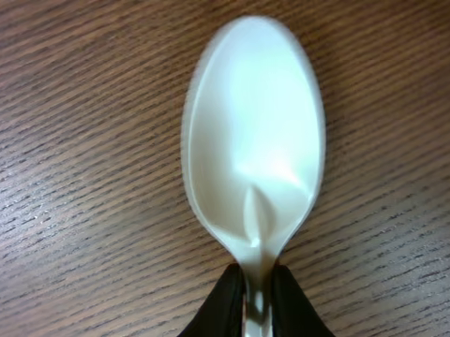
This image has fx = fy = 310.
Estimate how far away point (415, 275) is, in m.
0.098
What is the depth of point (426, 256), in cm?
9.7
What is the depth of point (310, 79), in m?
0.083
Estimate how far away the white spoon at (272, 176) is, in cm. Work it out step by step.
True span ≈ 4.0 cm
Edge pixels: (183, 176), (321, 176)
Apparent span = 321 − 183 = 138 px
Depth = focal length × true span / apparent span = 310 × 4.0 / 138 = 9.0 cm
